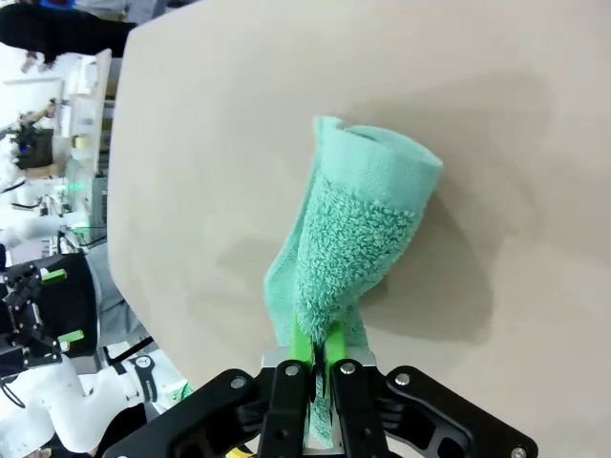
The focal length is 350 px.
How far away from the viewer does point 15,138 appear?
1.22 metres

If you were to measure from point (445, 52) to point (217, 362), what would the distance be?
0.45m

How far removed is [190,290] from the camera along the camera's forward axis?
18.60 inches

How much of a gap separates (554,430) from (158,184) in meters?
0.58

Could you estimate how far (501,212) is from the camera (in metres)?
0.19

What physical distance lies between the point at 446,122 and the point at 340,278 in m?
0.15

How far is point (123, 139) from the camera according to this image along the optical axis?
622 millimetres

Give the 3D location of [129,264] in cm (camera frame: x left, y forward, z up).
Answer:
(37.0, 65.8, -6.3)

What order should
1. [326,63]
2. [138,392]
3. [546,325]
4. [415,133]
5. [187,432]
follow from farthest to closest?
[138,392]
[326,63]
[415,133]
[546,325]
[187,432]

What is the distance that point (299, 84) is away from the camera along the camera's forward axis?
293 millimetres

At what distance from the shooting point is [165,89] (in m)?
0.47

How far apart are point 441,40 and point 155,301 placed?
0.59 metres

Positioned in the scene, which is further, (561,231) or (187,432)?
(561,231)

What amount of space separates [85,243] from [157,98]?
1.37 m

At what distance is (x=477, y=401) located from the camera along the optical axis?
8.38 inches

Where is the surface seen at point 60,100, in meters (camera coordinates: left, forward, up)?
(2.500, 2.693, 1.367)

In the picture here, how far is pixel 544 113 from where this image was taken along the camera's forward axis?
16.4 centimetres

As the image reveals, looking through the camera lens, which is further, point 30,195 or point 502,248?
point 30,195

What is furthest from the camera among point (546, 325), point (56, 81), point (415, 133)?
point (56, 81)

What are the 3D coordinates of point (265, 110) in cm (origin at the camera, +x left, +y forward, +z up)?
(4.0, 32.5, 12.3)

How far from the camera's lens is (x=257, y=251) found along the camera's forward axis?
0.36 metres

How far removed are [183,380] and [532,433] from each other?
0.78m

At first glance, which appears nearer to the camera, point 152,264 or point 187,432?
point 187,432
